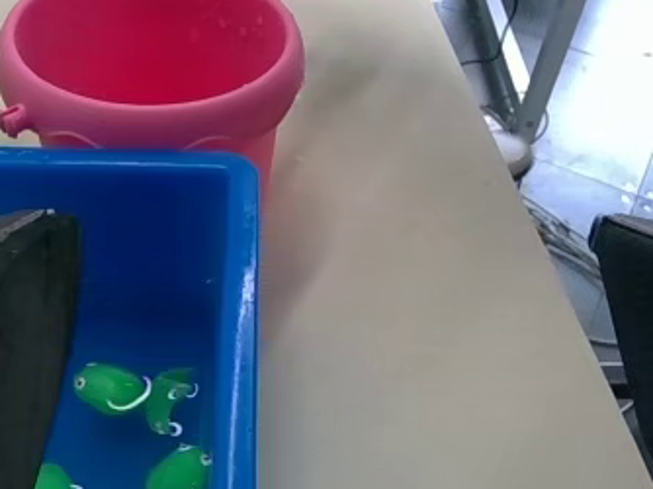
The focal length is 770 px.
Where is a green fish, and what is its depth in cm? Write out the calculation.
Position in the image: (104, 386)
Edge pixels: (78, 396), (177, 402)
Size in the image = √((177 - 78)² + (402 - 396)²) = 99 px
Actual size ≈ 3.3 cm
Depth = focal length × actual size / size in the image = 770 × 3.3 / 99 = 25.7 cm
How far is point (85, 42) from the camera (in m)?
0.314
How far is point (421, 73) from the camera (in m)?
0.451
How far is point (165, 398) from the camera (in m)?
0.258
